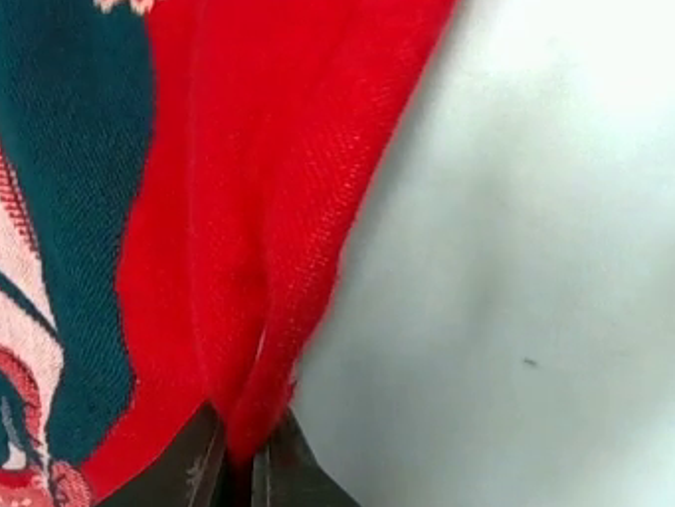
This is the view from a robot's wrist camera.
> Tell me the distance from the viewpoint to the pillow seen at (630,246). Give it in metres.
0.160
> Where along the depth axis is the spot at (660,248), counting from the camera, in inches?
6.2
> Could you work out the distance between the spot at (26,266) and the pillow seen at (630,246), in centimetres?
14.1
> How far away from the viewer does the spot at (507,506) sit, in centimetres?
17.6
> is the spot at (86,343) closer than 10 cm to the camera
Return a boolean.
False
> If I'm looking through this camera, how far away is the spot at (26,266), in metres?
0.191
